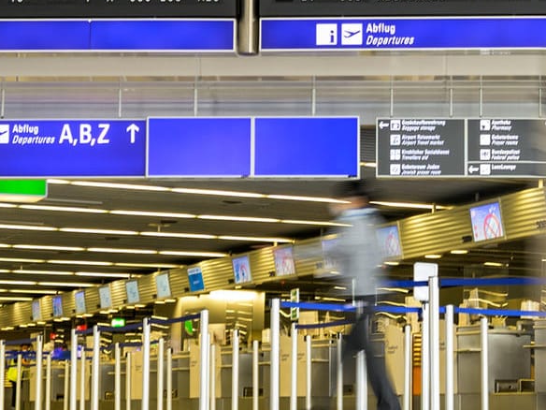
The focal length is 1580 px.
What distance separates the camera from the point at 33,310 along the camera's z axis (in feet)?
116

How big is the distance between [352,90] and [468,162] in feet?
4.55

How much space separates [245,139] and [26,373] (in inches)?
717

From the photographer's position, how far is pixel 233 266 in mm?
24346

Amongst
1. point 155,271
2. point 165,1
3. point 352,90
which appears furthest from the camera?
point 155,271

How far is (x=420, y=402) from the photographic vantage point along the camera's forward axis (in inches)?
516

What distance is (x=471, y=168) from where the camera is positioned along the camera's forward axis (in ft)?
33.8

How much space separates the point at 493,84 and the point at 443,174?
3.18 feet

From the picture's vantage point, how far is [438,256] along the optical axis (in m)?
19.9

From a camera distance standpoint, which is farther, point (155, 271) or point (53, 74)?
point (155, 271)

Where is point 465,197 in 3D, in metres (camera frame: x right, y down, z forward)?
(2.13, -0.09, 17.50)

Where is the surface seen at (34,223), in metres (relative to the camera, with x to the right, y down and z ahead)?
(-3.00, 0.23, 20.67)

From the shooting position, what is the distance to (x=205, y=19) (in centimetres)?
913

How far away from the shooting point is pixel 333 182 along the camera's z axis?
15528mm

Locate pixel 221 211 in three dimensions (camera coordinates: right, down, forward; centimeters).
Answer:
(-61, 7, 1923)

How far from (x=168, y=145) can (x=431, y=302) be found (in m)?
2.01

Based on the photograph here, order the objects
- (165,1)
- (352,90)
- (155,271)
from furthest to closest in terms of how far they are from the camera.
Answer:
(155,271) → (352,90) → (165,1)

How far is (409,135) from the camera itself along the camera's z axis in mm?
10429

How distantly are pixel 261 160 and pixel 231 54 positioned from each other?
1.30 metres

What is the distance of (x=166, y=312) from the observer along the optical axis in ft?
93.1

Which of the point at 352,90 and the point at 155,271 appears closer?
the point at 352,90

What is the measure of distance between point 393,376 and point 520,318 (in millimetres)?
1533
